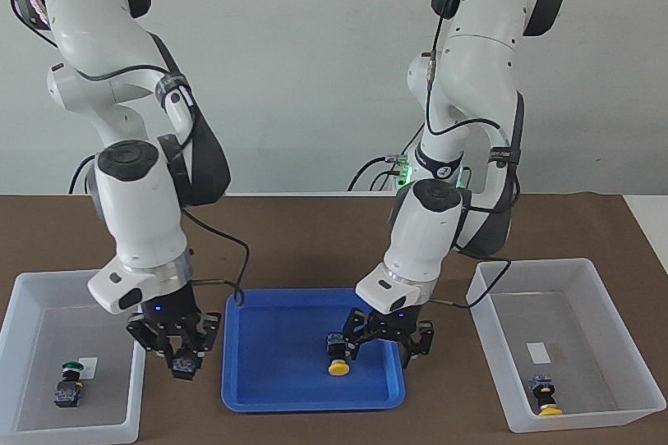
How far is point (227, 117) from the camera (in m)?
1.781
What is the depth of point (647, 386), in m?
0.873
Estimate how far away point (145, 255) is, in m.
0.604
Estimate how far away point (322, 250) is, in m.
1.145
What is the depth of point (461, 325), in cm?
103.1
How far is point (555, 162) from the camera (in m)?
2.033
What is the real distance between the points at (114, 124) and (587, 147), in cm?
176.7
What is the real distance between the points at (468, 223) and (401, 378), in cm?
32.6
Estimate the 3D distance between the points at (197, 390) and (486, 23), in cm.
76.7
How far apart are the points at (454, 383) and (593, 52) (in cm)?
136.7
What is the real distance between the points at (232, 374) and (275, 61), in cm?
113.3
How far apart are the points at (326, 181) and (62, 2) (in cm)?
145.3
